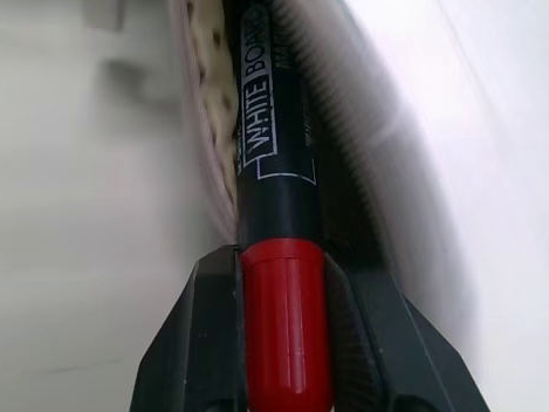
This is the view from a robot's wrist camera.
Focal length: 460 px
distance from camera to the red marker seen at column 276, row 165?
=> 9.7 centimeters
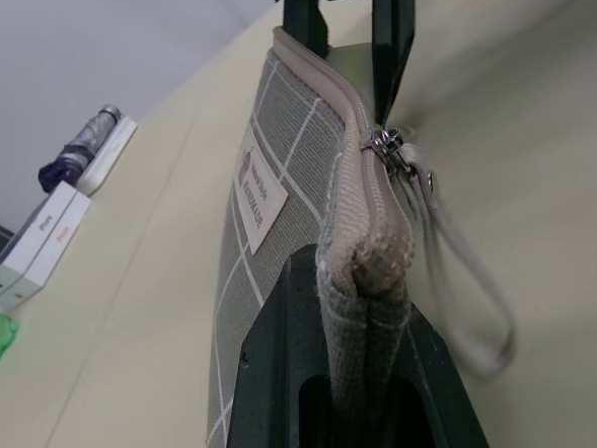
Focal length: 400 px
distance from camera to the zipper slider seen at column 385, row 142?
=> 8.8 centimeters
